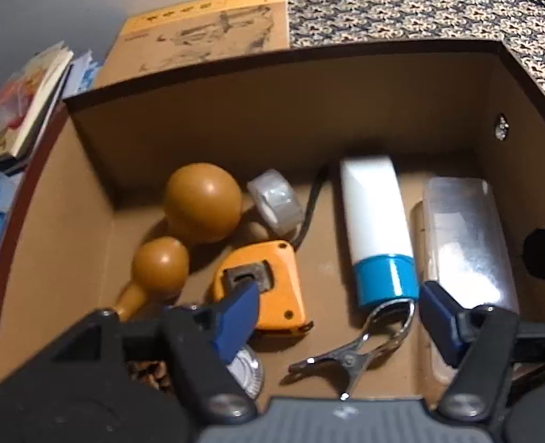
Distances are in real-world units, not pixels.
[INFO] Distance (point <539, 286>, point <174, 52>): 18 inches
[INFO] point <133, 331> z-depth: 4 inches
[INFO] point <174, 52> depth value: 18 inches
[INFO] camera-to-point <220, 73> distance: 10 inches
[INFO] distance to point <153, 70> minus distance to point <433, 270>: 8 inches
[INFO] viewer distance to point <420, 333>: 9 inches
